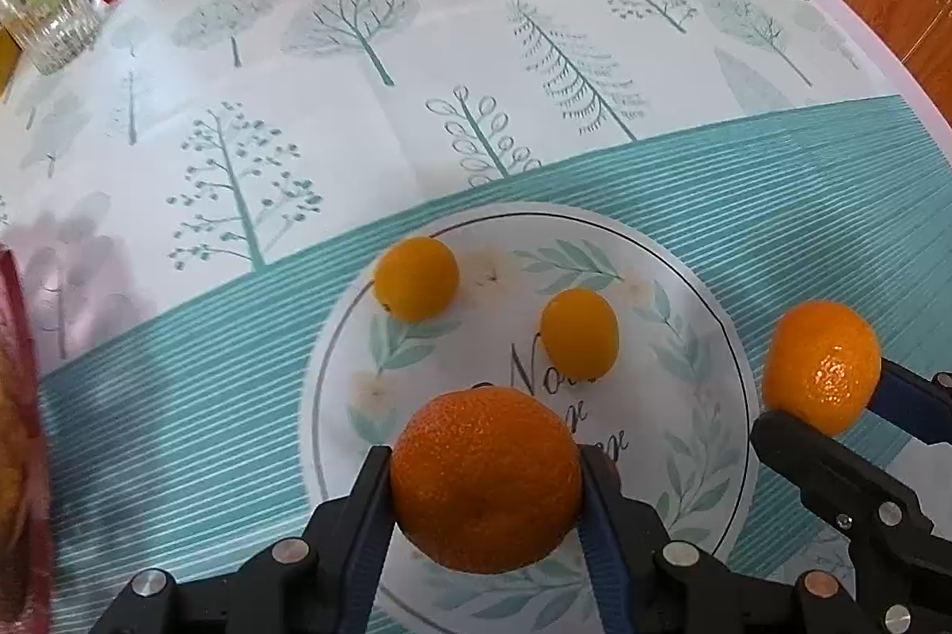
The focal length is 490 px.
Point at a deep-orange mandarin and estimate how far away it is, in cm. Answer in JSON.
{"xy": [485, 479], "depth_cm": 9.4}
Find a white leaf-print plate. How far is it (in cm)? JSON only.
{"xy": [711, 435], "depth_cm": 19.6}
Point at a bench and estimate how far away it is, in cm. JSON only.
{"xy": [402, 63], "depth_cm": 25.6}
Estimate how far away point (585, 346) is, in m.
0.181
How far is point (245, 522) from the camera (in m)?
0.174
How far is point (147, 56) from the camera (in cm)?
26.1
